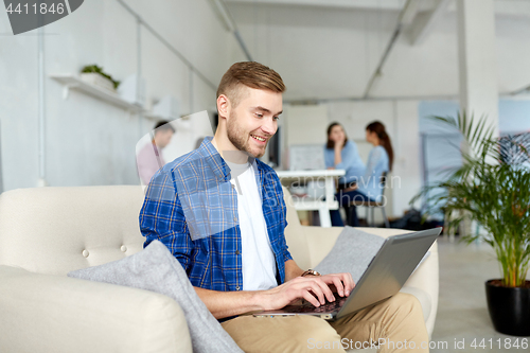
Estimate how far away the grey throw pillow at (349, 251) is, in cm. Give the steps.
Edge pixels: (354, 228), (324, 274)
True size ≈ 23.6 cm
Size in the image = √((354 − 324)² + (274 − 228)²) = 55 px
Focal length ≈ 410 px
Distance from the camera = focal length × true size ÷ size in the image = 410 × 23.6 ÷ 55 = 175.9 cm
